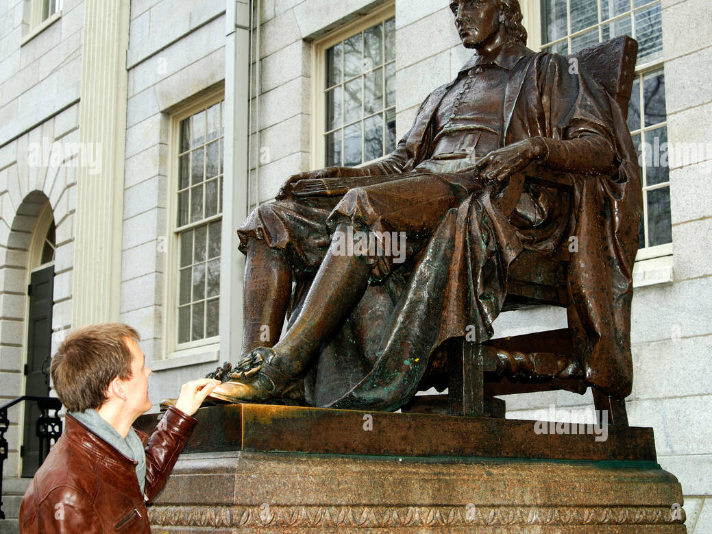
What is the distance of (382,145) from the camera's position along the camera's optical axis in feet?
29.9

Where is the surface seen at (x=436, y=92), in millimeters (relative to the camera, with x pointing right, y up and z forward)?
(389, 843, 5180)

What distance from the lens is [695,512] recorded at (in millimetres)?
5655

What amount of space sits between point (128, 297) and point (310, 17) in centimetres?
382

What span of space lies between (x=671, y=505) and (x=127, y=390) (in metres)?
2.59

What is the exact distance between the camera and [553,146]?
4207mm

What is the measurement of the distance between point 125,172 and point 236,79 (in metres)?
2.50

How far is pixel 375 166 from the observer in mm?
5016

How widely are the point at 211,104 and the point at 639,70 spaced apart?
18.2ft

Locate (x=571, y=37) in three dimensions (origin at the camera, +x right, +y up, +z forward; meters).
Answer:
(1.46, 1.55, 7.21)

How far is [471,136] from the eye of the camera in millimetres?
4758

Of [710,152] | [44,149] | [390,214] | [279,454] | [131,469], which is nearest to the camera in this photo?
[131,469]

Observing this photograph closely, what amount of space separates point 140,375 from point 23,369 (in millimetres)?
12460

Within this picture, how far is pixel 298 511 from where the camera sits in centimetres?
319

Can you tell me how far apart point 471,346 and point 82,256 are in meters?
8.83

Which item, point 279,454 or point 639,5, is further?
point 639,5

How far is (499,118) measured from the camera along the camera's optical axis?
477 cm

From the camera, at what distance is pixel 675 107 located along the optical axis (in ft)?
20.3

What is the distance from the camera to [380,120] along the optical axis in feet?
30.1

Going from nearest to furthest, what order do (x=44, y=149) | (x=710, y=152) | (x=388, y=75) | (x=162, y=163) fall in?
1. (x=710, y=152)
2. (x=388, y=75)
3. (x=162, y=163)
4. (x=44, y=149)

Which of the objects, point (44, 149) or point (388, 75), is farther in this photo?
point (44, 149)

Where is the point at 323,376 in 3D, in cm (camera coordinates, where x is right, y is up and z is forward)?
(-13, -43, 417)
